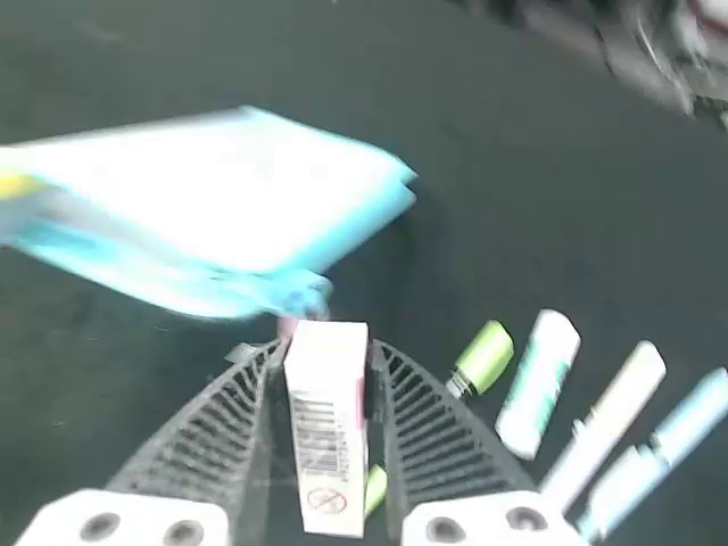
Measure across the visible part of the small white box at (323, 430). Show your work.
Physical size ≈ 1.8 cm
Endpoints: (291, 430), (366, 430)
Apparent size = 366 - 291 = 75 px
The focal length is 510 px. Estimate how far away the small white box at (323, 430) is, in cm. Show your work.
Depth = focal length × physical size / apparent size = 510 × 1.8 / 75 = 12.2 cm
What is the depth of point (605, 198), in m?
0.374
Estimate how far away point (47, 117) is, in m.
0.363
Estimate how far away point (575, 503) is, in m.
0.295
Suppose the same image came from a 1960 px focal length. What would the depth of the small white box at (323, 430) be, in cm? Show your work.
Depth = focal length × physical size / apparent size = 1960 × 1.8 / 75 = 47.0 cm
